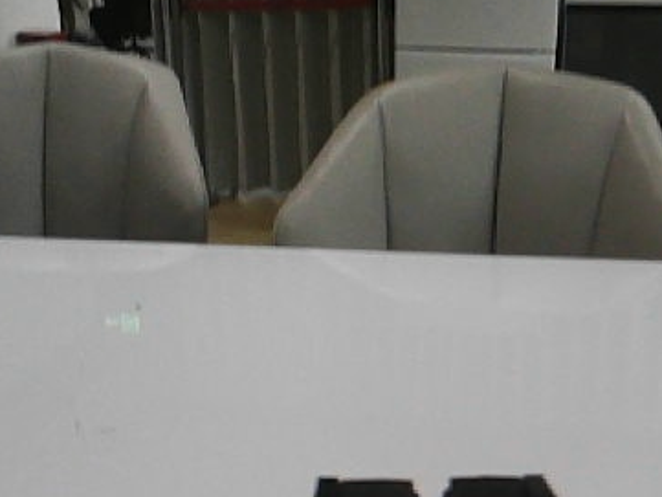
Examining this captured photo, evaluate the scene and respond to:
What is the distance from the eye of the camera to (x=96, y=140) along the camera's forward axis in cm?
124.4

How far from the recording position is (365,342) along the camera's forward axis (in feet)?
2.30

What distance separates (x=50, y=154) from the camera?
1279mm

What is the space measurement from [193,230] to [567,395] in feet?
2.11

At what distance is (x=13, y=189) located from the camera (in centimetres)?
127.6

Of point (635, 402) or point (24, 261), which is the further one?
point (24, 261)

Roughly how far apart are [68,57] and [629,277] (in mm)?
827

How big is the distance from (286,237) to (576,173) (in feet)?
1.10

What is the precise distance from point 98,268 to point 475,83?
1.609 ft

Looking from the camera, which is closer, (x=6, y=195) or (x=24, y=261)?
(x=24, y=261)

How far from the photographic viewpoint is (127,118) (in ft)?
4.02

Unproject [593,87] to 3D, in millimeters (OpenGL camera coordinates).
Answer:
(303, 187, -1034)

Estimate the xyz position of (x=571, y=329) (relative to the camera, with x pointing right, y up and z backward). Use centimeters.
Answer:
(19.4, -6.5, -71.6)

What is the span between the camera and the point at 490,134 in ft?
3.53

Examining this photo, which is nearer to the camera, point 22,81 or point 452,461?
point 452,461

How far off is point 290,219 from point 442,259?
0.20 meters

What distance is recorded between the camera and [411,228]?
1.07 meters

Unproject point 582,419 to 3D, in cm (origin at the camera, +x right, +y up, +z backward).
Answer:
(16.2, -11.0, -56.7)

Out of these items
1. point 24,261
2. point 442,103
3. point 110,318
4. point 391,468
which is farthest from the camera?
point 442,103

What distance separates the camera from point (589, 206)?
99.9cm

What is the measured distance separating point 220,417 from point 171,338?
14.7 cm

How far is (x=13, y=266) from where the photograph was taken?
90.1cm

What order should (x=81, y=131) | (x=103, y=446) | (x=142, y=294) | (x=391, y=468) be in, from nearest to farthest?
(x=391, y=468) < (x=103, y=446) < (x=142, y=294) < (x=81, y=131)
